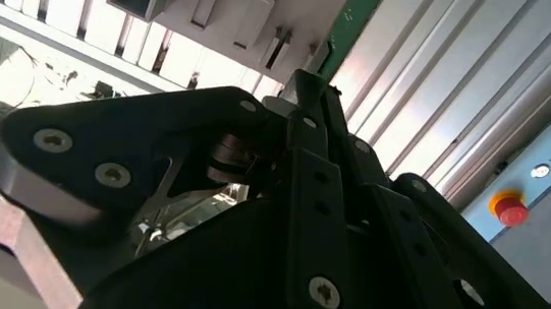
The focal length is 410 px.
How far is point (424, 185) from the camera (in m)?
0.127
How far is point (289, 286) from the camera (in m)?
0.063
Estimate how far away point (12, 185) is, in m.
0.070
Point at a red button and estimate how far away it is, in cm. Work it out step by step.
Position in the image: (509, 209)
Edge pixels: (503, 199), (519, 224)
Apparent size = √((519 − 503)² + (224 − 199)²) = 30 px
Real size ≈ 3.1 cm
Distance = focal length × real size / apparent size = 410 × 3.1 / 30 = 42.4 cm
